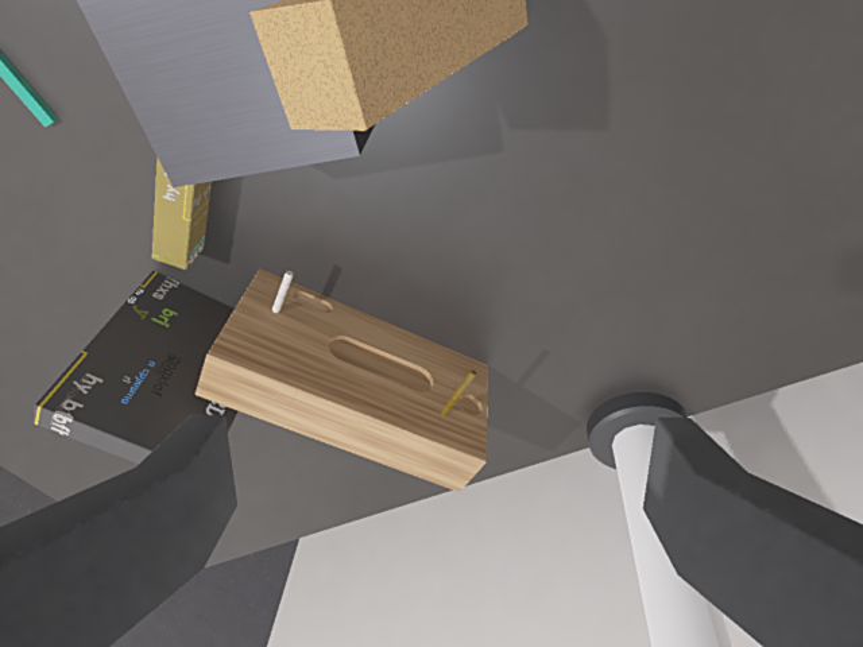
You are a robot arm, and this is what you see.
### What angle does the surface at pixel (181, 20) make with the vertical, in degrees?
90°.

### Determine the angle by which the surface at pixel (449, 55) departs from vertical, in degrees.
28°.

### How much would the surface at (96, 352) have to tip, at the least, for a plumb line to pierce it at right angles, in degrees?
90°.

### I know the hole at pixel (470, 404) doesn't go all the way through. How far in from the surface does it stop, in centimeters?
0.5 cm.

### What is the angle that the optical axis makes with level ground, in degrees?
51°.

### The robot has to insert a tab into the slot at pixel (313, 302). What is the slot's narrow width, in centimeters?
1.4 cm.

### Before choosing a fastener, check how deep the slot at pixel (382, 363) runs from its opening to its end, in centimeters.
0.4 cm.

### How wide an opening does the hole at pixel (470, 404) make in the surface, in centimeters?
2.0 cm.

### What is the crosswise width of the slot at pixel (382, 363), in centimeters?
2.7 cm.

